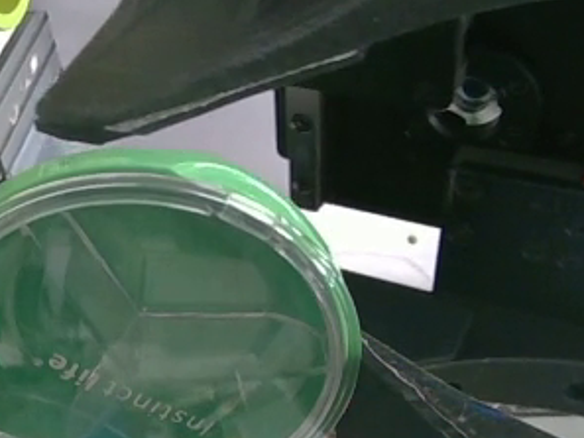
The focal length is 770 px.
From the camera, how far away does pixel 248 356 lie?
0.407 feet

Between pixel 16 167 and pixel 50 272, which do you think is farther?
pixel 16 167

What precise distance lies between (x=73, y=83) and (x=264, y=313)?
0.049 m

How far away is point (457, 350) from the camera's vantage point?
19.9 centimetres

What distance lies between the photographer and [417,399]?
4.22 inches

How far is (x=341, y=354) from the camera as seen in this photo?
0.416 ft

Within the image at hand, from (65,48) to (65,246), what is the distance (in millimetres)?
664

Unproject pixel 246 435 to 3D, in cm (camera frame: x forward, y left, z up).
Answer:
(13.0, 0.8, -3.7)

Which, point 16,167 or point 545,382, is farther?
point 16,167

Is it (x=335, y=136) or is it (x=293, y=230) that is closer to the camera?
(x=293, y=230)

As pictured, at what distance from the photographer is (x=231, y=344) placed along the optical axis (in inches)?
4.83

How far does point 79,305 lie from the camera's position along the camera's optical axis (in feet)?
0.382

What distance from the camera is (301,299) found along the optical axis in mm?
121

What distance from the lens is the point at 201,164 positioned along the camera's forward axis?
115 mm

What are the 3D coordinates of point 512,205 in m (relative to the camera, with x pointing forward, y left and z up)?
(0.195, -0.051, 0.003)

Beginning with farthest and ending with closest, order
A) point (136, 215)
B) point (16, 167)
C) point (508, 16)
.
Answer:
point (16, 167) → point (508, 16) → point (136, 215)

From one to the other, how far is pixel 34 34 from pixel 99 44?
59.0 centimetres

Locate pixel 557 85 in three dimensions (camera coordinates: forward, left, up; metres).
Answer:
(0.191, -0.059, 0.030)

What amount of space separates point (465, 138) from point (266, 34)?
3.47 inches

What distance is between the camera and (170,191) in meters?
0.108

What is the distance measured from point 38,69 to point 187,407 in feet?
2.010

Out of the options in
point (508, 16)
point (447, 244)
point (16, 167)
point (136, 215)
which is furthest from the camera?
point (16, 167)
